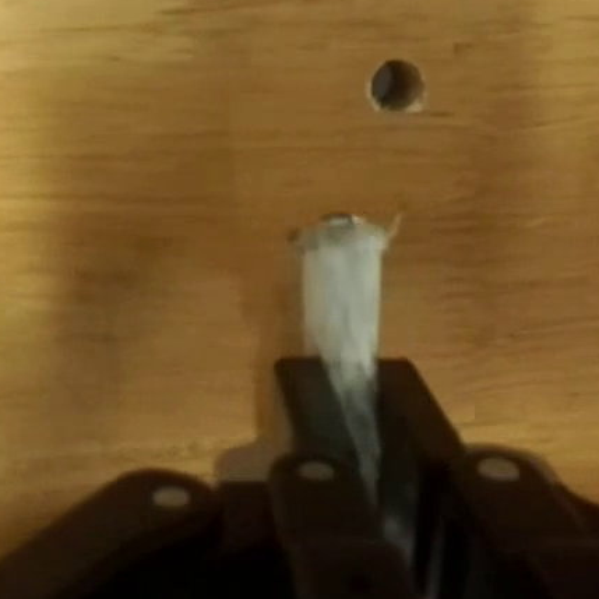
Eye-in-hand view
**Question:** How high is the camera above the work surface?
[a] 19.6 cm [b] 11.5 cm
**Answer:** [a]

